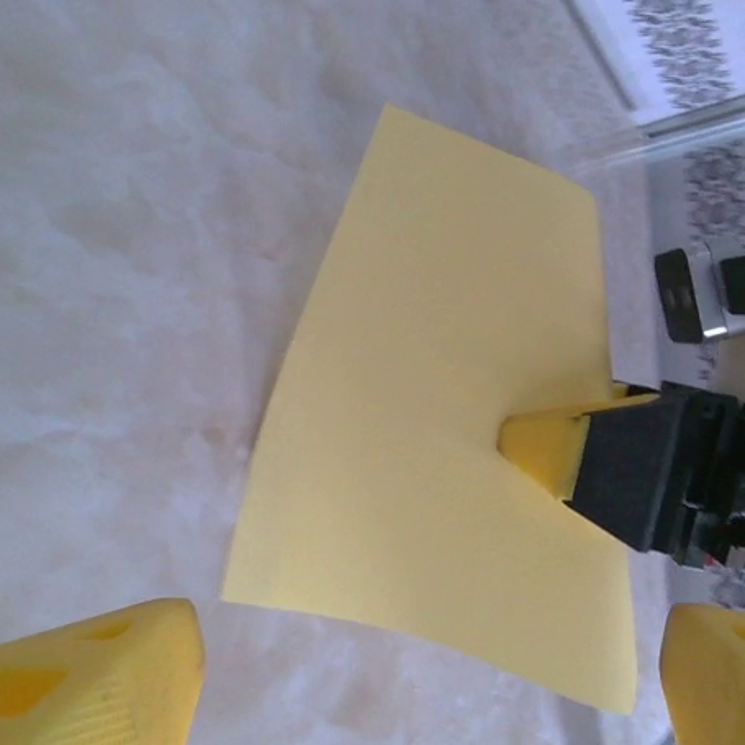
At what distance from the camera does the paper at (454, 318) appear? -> about 253 mm
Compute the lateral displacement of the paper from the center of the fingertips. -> right: 9 mm
